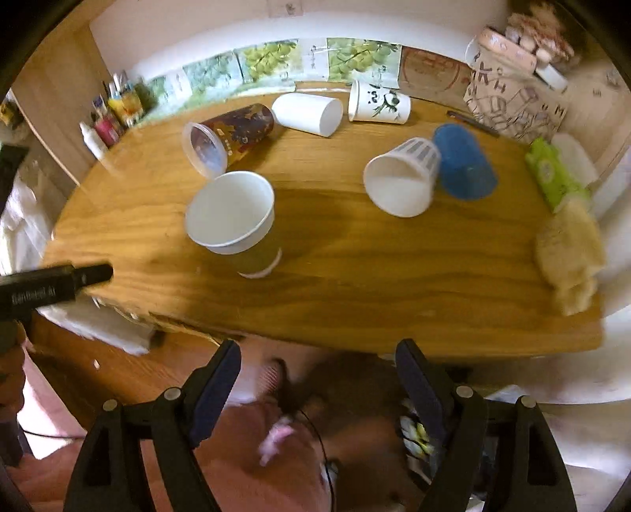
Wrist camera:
- What distance is the panda-print cup at column 379, row 104 from the camera at? (in centimetres) A rough figure will do. Return JSON.
- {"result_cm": 27}
- Tell me if the white cup at column 308, row 114 is farther away than the wooden table at column 355, row 284. Return JSON.
- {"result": true}
- Estimate the distance from the camera to the blue cup at column 463, row 166. (in centimetres) A rough figure will do. Return JSON.
- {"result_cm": 21}
